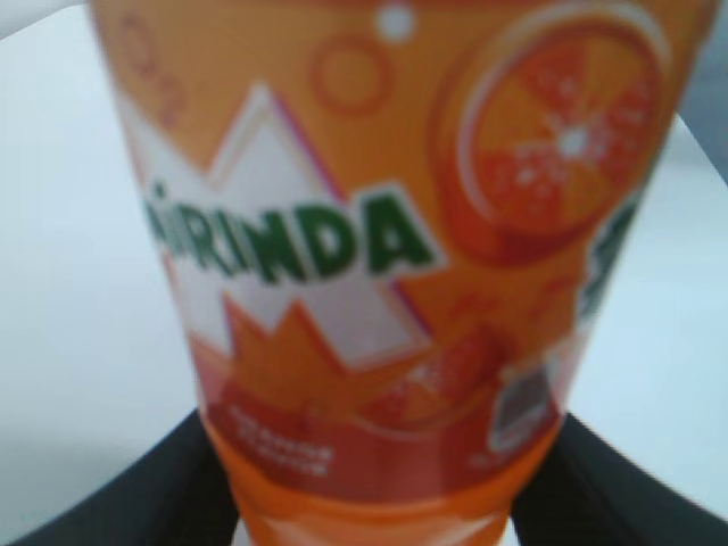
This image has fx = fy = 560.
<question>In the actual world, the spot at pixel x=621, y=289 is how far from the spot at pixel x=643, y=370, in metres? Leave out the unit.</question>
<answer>0.04</answer>
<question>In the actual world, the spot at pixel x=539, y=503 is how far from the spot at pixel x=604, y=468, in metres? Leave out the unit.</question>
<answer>0.02</answer>
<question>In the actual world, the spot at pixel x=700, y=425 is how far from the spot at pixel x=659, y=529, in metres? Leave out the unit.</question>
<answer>0.16</answer>
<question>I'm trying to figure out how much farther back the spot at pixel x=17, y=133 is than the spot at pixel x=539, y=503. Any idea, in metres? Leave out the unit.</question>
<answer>0.20</answer>
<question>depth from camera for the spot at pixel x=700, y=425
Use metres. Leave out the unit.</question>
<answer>0.20</answer>
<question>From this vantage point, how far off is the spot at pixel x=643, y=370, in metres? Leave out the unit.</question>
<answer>0.21</answer>
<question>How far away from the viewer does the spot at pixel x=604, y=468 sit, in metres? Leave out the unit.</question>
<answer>0.08</answer>
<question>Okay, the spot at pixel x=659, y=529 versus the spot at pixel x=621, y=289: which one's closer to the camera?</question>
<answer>spot at pixel x=659, y=529</answer>
